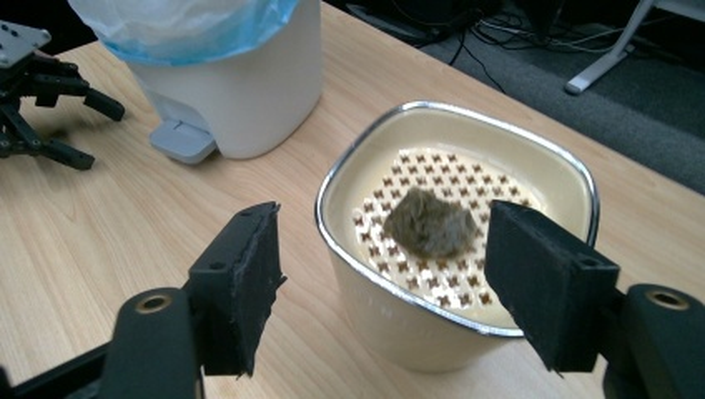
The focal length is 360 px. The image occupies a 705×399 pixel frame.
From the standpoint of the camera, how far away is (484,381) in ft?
0.861

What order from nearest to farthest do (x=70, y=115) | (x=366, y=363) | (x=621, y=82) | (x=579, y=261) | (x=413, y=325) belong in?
1. (x=579, y=261)
2. (x=413, y=325)
3. (x=366, y=363)
4. (x=70, y=115)
5. (x=621, y=82)

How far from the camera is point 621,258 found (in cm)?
32.1

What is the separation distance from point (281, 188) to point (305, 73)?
0.405ft

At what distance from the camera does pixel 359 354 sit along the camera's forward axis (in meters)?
0.274

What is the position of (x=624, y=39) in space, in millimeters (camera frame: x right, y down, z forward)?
(1195, -703, 1573)

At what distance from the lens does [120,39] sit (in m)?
0.285

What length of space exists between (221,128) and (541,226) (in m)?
0.330

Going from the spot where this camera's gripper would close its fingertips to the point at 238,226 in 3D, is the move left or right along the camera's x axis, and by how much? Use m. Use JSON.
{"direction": "left", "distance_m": 0.035}

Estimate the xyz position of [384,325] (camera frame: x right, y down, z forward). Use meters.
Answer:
(0.019, 0.074, 0.213)

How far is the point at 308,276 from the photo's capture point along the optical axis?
31.1 cm

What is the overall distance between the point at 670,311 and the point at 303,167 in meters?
0.349

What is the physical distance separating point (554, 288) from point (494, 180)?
181 millimetres

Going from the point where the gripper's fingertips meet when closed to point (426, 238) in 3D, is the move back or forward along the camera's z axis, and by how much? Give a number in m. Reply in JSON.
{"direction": "forward", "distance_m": 0.092}

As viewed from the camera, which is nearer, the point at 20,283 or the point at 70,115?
the point at 20,283

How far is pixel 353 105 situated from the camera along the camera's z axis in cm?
45.0

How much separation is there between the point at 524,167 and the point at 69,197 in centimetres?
42.0

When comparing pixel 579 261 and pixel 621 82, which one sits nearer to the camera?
pixel 579 261

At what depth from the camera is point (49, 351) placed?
0.273m

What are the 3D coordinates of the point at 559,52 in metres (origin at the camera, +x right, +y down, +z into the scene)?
(0.995, -0.705, 1.721)

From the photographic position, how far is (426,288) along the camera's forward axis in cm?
19.2

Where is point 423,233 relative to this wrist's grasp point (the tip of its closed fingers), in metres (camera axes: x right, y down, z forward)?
(0.032, 0.013, 0.094)

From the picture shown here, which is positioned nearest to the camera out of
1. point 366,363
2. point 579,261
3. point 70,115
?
point 579,261

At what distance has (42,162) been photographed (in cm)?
39.2

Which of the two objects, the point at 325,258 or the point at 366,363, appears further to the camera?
the point at 325,258

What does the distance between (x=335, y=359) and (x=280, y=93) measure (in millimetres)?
248

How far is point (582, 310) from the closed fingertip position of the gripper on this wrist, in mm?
58
